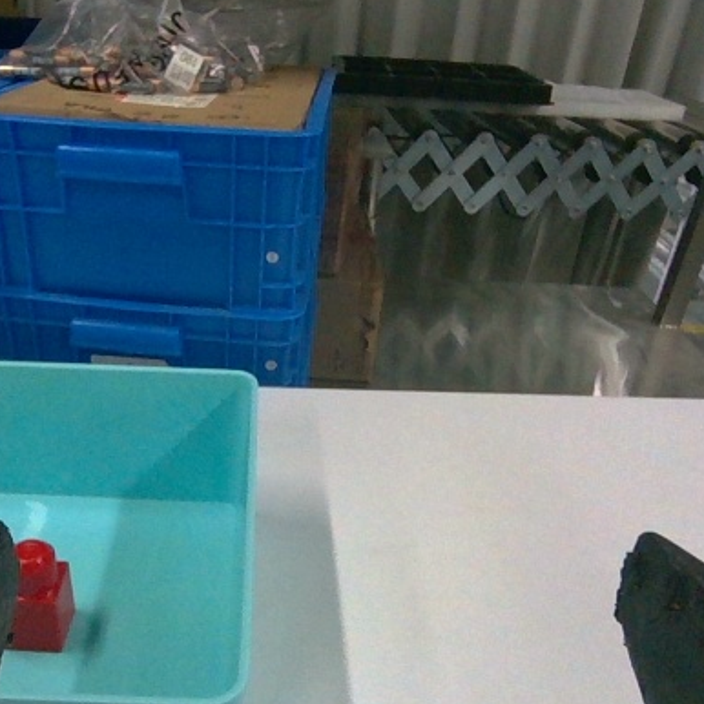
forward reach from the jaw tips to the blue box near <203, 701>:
8.4 cm
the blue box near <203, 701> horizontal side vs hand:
left
